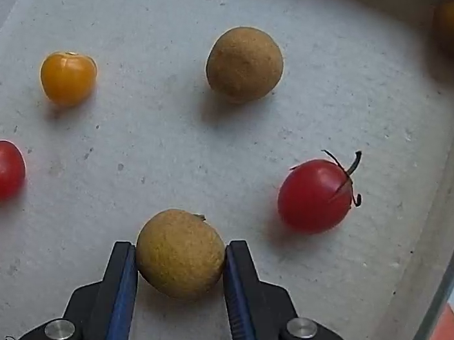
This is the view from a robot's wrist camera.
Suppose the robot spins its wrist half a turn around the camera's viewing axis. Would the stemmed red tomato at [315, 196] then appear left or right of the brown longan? left
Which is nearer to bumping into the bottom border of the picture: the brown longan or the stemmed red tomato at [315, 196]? the brown longan
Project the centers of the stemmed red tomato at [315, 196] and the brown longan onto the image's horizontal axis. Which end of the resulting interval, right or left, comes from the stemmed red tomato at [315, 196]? right
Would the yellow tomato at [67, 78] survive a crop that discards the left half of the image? no
